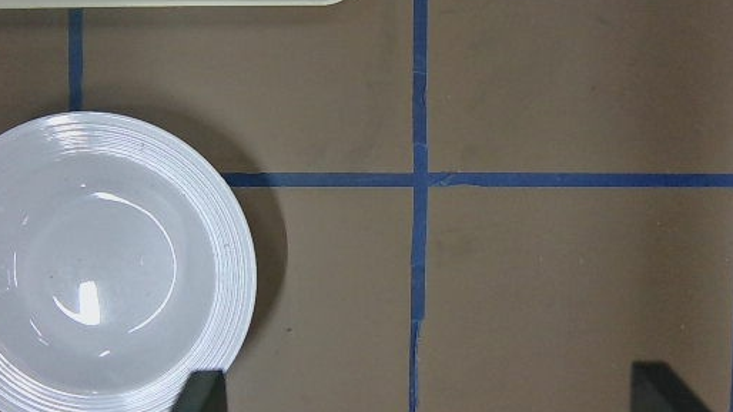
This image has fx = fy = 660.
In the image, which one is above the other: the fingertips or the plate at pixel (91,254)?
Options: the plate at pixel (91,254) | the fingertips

the plate at pixel (91,254)

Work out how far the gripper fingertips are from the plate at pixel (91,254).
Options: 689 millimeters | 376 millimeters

376 millimeters

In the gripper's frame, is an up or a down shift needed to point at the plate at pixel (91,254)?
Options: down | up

down

